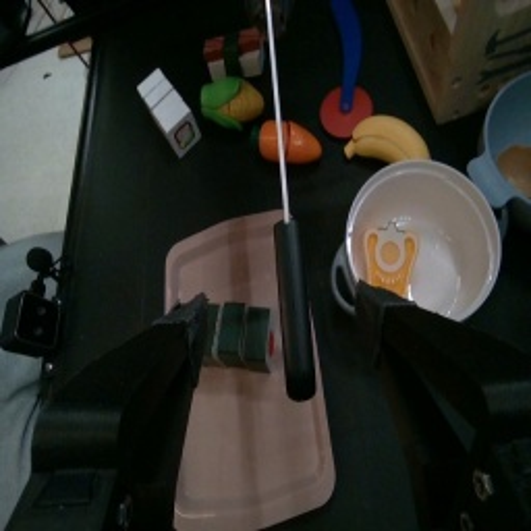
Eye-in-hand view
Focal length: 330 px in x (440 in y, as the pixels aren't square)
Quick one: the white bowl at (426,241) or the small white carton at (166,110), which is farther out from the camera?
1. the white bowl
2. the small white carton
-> 2
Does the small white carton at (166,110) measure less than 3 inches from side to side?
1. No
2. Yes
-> 2
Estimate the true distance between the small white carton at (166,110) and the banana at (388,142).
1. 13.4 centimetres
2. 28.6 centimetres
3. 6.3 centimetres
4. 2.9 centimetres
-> 2
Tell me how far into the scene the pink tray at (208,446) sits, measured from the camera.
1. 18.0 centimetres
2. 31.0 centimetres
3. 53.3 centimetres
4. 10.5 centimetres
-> 2
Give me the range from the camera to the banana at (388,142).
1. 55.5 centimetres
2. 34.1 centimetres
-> 2
